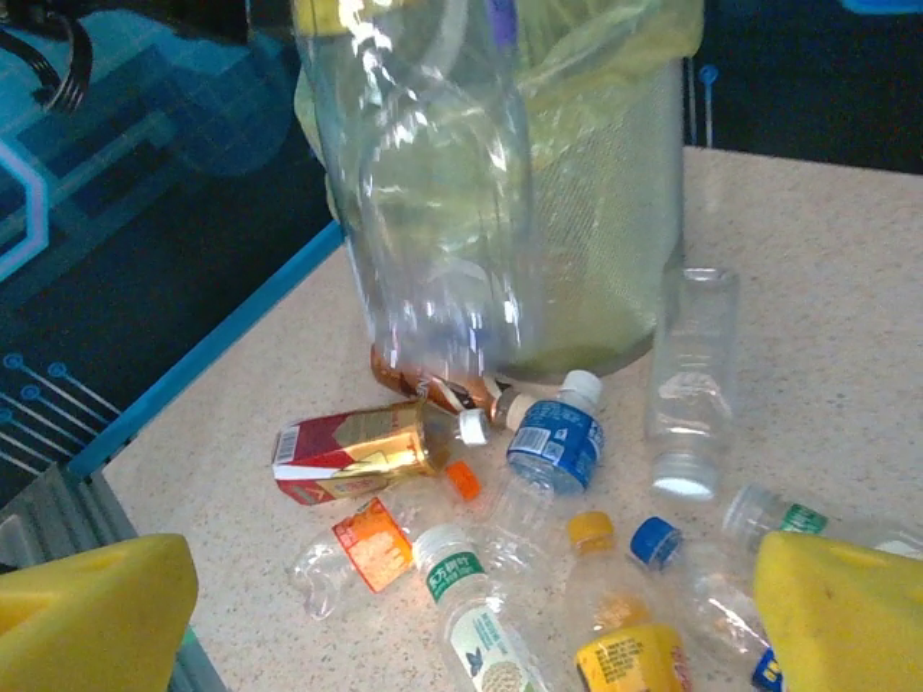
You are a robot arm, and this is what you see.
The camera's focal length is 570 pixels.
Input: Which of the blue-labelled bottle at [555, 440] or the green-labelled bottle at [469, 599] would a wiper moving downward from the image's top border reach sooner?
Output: the blue-labelled bottle
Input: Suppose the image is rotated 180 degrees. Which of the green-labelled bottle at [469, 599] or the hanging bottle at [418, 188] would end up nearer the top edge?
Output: the green-labelled bottle
